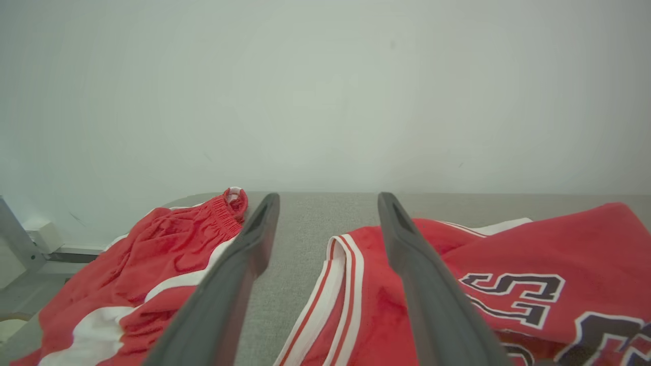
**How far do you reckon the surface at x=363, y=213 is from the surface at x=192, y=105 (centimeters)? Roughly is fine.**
The surface at x=363, y=213 and the surface at x=192, y=105 sit about 45 centimeters from each other.

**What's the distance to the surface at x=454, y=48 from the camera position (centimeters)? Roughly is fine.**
In this image, the depth of the surface at x=454, y=48 is roughly 47 centimeters.

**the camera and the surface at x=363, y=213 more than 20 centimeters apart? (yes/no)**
yes

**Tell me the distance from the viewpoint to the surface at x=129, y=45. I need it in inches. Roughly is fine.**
The surface at x=129, y=45 is at a depth of 19 inches.

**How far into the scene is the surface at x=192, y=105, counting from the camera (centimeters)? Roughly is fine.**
In this image, the depth of the surface at x=192, y=105 is roughly 54 centimeters.

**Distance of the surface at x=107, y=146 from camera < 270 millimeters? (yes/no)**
no

